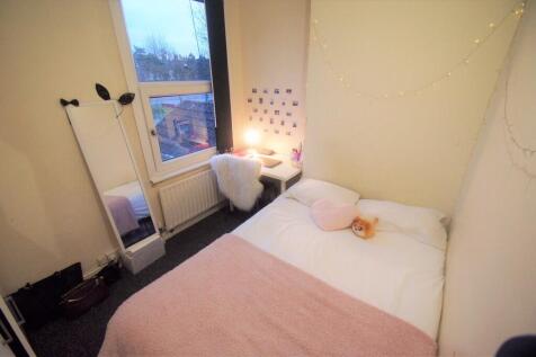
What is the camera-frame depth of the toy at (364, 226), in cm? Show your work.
Edges: (350, 226), (376, 226)
Actual span parallel to the image plane: about 19.1 cm
Span in pixels = 376 - 350 = 26 px
Focal length: about 220 px
Distance from the camera = focal length * actual span / span in pixels = 220 * 19.1 / 26 = 161.6 cm
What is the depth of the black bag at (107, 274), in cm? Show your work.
Edges: (99, 277), (118, 261)
Actual span parallel to the image plane: about 22.4 cm
Span in pixels = sqrt((118 - 99)^2 + (277 - 261)^2) = 25 px
Distance from the camera = focal length * actual span / span in pixels = 220 * 22.4 / 25 = 197.1 cm
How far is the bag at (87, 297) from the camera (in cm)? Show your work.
Edges: (61, 311), (105, 282)
Actual span parallel to the image plane: about 42.5 cm
Span in pixels = sqrt((105 - 61)^2 + (311 - 282)^2) = 53 px
Distance from the camera = focal length * actual span / span in pixels = 220 * 42.5 / 53 = 176.4 cm
